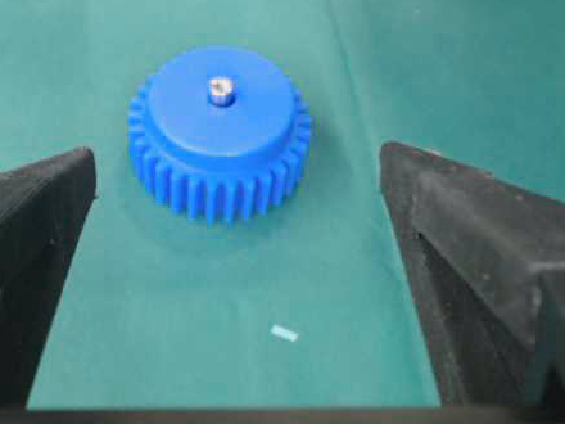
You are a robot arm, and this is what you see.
Set the gripper width for the gear at (x=220, y=121): how wide is it, in inches?
3.5
How far does the gear at (x=220, y=121) lie from the point of view of this shot, in inches?
15.7
